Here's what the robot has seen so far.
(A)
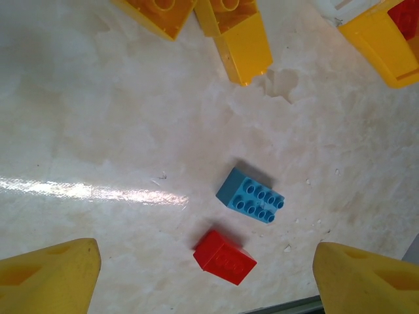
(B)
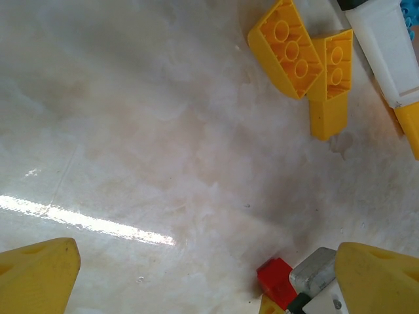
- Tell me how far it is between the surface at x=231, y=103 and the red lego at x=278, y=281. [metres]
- about 0.180 m
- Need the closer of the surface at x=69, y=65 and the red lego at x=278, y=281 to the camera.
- the surface at x=69, y=65
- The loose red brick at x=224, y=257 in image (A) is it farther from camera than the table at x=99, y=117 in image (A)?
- yes
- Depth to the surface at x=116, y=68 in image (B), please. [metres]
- about 0.144 m
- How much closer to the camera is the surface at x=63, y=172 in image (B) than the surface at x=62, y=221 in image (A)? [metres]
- 0.029 m
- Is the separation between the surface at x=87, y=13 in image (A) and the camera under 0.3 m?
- yes
